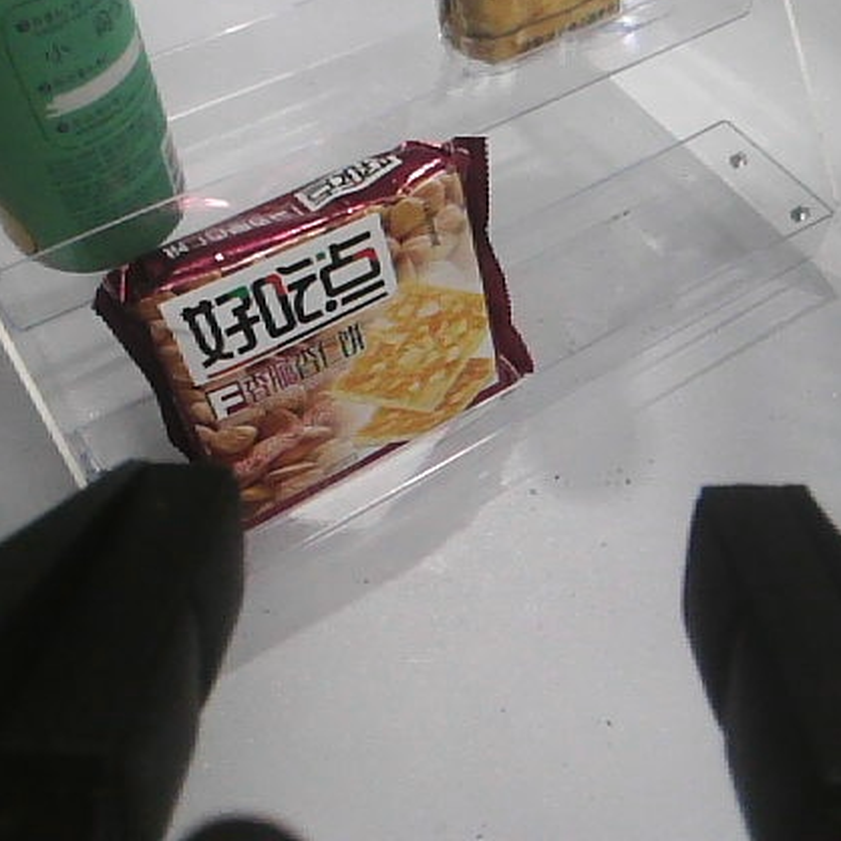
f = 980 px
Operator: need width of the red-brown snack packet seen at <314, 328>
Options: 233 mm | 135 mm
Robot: 135 mm
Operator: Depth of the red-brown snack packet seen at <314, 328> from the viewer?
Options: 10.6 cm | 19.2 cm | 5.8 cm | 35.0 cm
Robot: 35.0 cm
